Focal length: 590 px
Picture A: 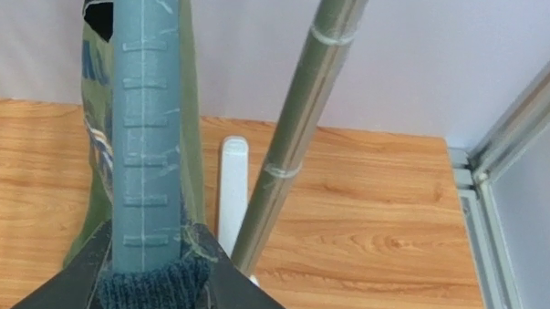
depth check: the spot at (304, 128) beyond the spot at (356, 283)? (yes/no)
no

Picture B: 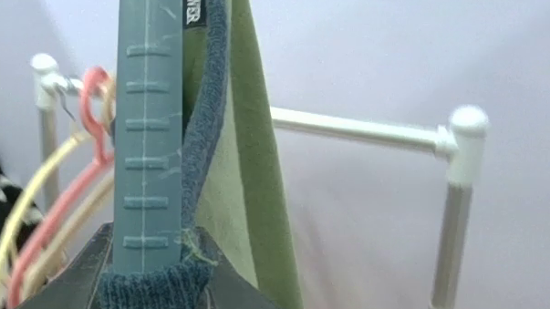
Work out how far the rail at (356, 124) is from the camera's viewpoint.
58.2 centimetres

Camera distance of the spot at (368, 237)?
87.2 centimetres

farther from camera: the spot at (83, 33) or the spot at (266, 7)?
the spot at (83, 33)

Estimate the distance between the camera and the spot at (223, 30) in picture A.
61.1 centimetres

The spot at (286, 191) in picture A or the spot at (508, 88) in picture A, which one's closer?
the spot at (286, 191) in picture A

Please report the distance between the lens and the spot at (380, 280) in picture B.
88.5 centimetres

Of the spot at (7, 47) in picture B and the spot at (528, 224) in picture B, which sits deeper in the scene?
the spot at (7, 47) in picture B

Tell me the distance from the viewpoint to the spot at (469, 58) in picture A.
66.8 centimetres

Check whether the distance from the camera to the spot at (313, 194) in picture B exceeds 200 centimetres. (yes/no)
no

